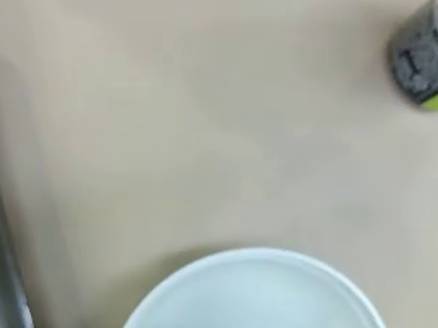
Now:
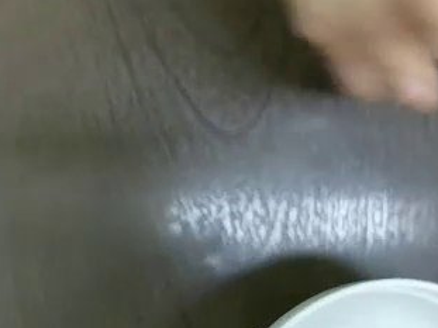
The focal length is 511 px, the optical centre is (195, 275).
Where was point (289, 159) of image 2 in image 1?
out of view
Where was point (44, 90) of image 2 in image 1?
out of view
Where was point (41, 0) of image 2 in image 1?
out of view
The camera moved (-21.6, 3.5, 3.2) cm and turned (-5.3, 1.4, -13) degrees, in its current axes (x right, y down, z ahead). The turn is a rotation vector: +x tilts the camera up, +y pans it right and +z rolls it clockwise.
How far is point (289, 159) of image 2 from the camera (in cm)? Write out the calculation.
Match in image 1: out of view, so can't triangulate
Depth ~ 17.7 cm
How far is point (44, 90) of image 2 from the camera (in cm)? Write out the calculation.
Match in image 1: out of view, so can't triangulate
Depth ~ 16.5 cm
